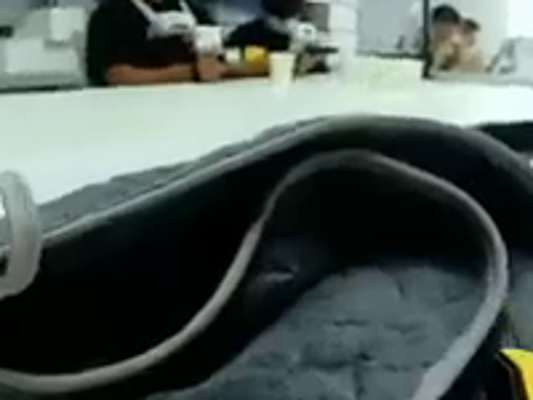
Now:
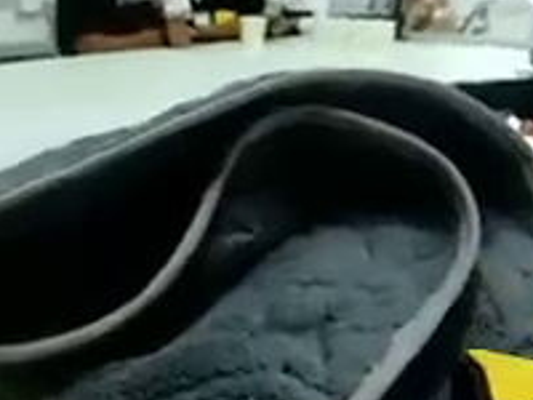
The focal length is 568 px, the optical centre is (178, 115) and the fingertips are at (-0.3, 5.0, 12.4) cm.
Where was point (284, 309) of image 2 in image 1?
[321, 348]
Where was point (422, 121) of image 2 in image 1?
[453, 166]
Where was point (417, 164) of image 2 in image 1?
[448, 207]
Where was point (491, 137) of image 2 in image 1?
[518, 181]
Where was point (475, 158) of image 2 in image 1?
[504, 202]
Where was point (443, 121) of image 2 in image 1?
[473, 166]
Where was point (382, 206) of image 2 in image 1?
[413, 249]
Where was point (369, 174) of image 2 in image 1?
[402, 217]
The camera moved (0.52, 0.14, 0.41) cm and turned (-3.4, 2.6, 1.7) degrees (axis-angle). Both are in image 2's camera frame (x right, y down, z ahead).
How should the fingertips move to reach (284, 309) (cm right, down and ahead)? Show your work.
Match in image 1: (321, 348)
Lens distortion: too large to triangulate
Depth by eye: about 13.0 cm
Right of the camera: about 2.6 cm
Down from the camera: about 4.7 cm
From the fingertips = (right, down, depth) - fingertips = (2.6, 4.7, 13.0) - (-0.3, 5.0, 12.4) = (2.9, -0.3, 0.6) cm
Is that point where the fingertips would close? maybe
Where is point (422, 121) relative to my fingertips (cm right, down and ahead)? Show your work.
Match in image 1: (453, 166)
Lens distortion: too large to triangulate
Depth by eye: about 17.6 cm
Right of the camera: about 8.1 cm
Down from the camera: about 0.2 cm
From the fingertips = (right, down, depth) - fingertips = (8.1, 0.2, 17.6) - (-0.3, 5.0, 12.4) = (8.4, -4.8, 5.2) cm
Is that point where the fingertips would close? no
